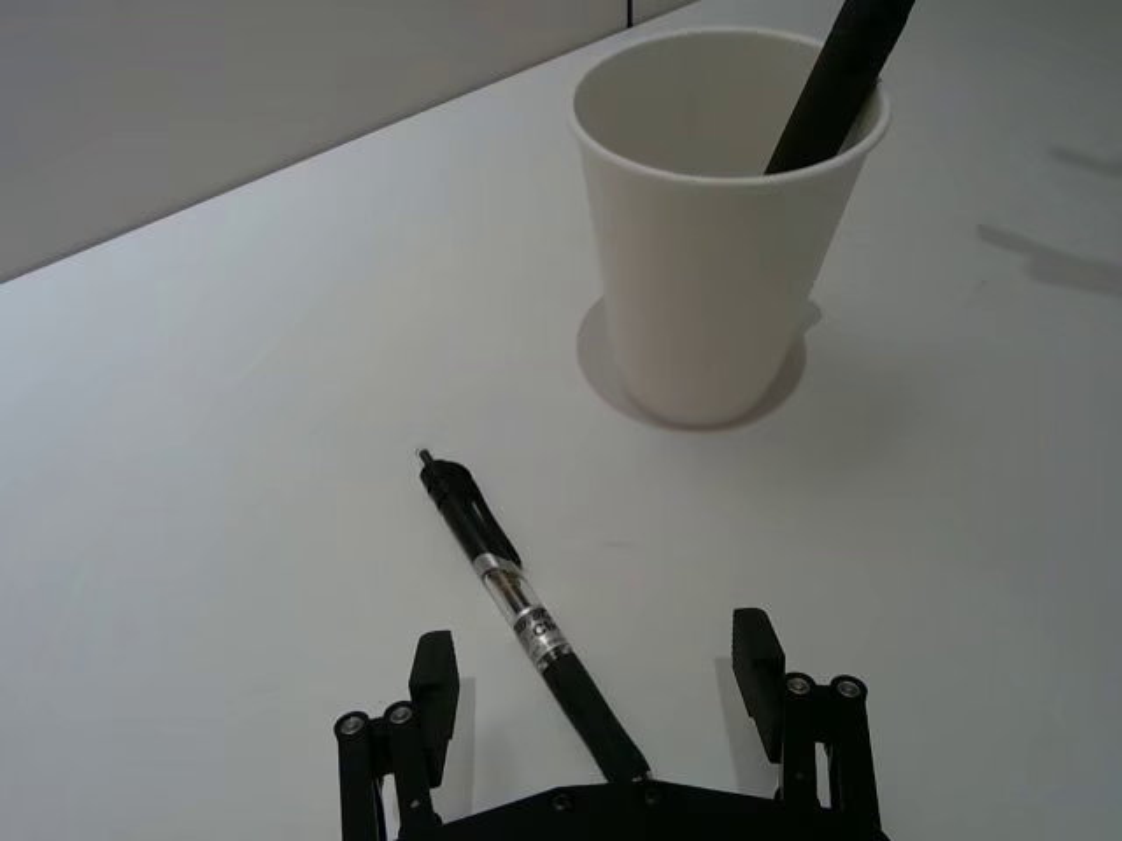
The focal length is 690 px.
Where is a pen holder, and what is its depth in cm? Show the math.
Location: (728, 263)
Edge pixels: (583, 165), (821, 264)
Span in pixels = √((821 − 583)² + (264 − 165)²) = 258 px
Physical span ≈ 8.0 cm
Depth = focal length × physical span / span in pixels = 690 × 8.0 / 258 = 21.4 cm
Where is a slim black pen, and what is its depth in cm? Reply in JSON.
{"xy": [528, 614], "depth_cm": 21.8}
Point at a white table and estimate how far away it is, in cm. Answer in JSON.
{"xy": [213, 440], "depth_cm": 27.2}
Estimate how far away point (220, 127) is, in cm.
37.1
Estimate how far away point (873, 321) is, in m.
0.320
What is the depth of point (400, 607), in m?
0.232
